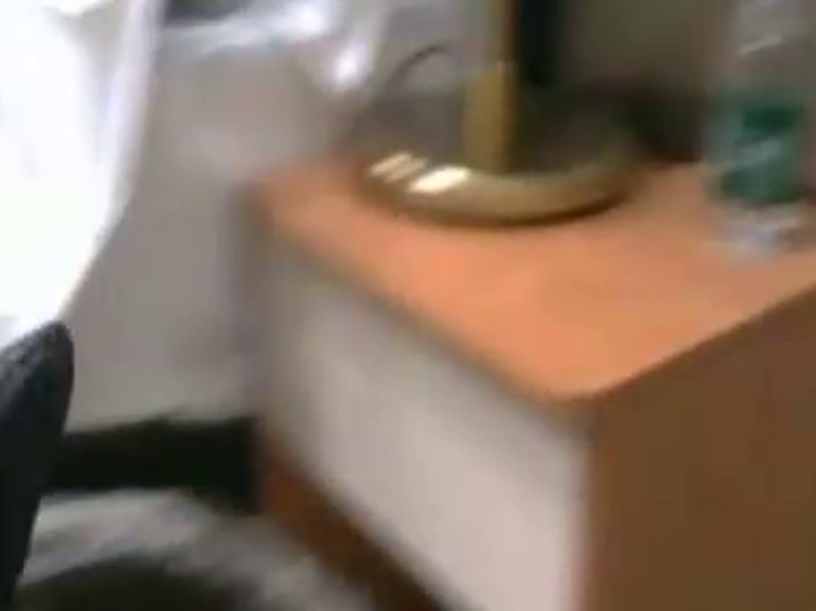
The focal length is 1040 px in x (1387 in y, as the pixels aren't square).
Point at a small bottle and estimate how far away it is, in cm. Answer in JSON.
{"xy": [765, 75], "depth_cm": 63.7}
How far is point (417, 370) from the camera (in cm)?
63.6
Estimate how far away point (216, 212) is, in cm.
76.7
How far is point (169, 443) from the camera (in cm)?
81.9
